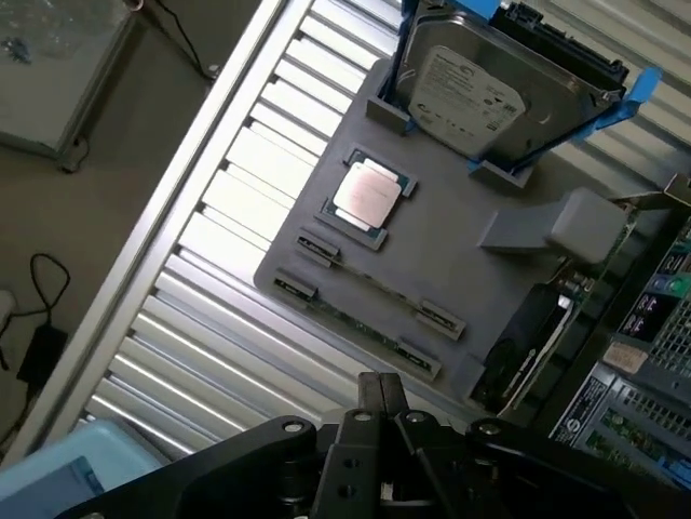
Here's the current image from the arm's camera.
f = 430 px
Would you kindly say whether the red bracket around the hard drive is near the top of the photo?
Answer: It is near the top, but it's blue, not red.
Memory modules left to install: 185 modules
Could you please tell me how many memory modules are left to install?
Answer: There are 185 modules left to install.
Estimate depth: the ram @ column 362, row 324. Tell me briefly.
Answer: The distance between the lens and the ram @ column 362, row 324 is 338 millimetres.
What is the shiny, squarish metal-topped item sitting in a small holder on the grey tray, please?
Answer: A computer processor (CPU).
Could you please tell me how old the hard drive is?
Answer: I'm sorry, but I can't tell the hard drive's age from this photo.
